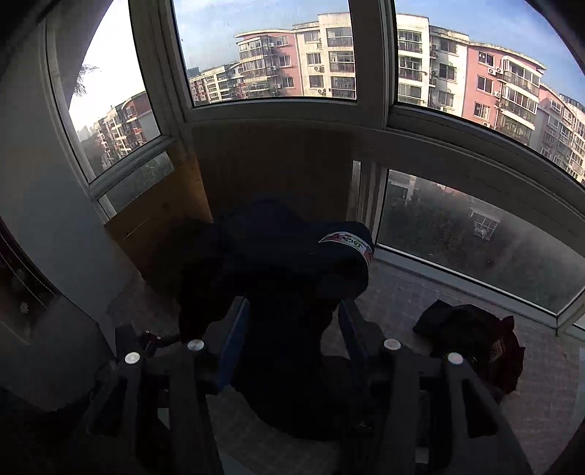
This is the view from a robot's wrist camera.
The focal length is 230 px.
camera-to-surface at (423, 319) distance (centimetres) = 48.8
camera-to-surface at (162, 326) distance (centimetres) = 56.9
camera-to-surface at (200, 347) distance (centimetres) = 7.2
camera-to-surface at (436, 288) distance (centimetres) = 56.9
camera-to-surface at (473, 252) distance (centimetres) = 51.2
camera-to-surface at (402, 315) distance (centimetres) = 53.6
